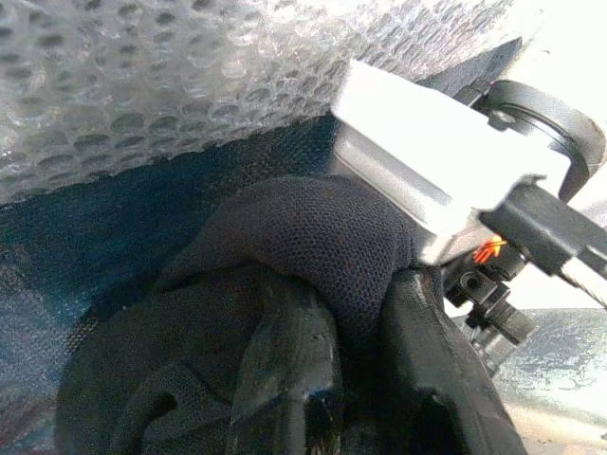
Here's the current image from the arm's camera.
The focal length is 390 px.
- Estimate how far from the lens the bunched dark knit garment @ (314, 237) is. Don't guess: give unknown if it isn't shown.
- 71 millimeters
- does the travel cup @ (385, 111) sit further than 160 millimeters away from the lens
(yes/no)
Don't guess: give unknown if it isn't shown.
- unknown
